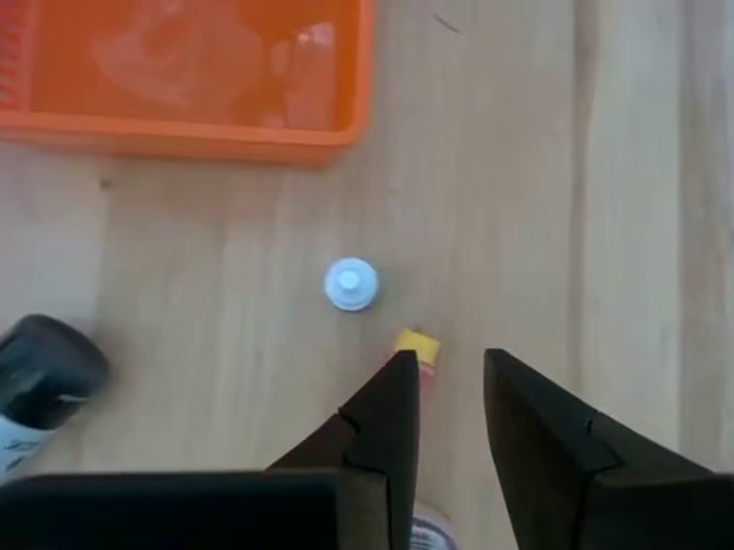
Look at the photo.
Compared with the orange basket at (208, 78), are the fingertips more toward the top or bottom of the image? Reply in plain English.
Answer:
The fingertips are nearer the bottom of the image than the orange basket at (208, 78).
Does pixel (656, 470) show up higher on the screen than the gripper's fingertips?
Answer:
No.
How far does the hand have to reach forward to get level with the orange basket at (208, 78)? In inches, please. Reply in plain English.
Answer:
The orange basket at (208, 78) lies ahead of the gripper tips, along the gripper axis, by 4.6 inches.
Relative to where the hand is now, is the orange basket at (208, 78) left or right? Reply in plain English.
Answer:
To center on the orange basket at (208, 78), the arm must translate left.
